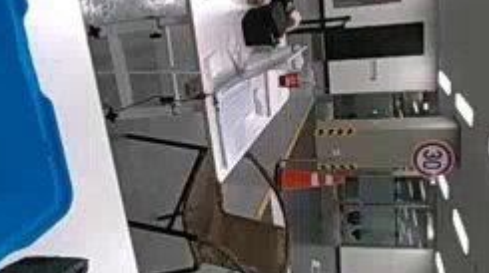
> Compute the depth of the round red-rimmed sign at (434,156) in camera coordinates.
approx. 4821 mm
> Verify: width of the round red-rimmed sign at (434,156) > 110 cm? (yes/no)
no
